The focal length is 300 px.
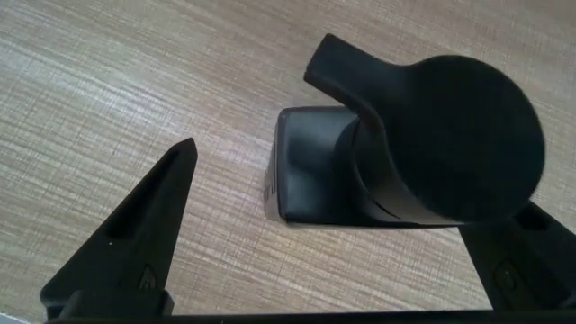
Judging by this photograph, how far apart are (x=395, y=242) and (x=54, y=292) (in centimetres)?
16.8

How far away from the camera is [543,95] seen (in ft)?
0.710

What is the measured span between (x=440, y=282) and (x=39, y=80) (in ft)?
0.882

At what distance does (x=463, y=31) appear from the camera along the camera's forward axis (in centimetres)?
21.5

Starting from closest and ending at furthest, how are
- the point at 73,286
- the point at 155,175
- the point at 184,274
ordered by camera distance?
1. the point at 73,286
2. the point at 155,175
3. the point at 184,274

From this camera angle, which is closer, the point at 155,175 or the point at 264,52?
the point at 155,175

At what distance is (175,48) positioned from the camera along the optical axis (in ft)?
0.607

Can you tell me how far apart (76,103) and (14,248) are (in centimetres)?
8.5

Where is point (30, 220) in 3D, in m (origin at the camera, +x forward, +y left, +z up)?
(0.160, 0.140, -0.033)

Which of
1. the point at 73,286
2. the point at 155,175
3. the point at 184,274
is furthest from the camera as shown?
the point at 184,274

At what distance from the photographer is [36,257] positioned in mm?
157

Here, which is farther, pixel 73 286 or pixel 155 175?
pixel 155 175

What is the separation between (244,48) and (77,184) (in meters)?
0.127

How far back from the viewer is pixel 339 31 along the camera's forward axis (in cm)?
20.1

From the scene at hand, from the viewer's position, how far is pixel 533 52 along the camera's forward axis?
0.220m

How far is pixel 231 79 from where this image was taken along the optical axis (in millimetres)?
186

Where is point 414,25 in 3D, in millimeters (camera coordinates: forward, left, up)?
(210, -91, 96)

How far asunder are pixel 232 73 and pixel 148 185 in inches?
4.58

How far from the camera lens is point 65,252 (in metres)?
0.159

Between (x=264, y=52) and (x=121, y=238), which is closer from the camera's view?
(x=121, y=238)

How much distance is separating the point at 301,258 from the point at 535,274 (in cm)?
11.9

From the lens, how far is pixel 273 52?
192mm

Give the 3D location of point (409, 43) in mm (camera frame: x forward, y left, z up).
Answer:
(207, -86, 82)
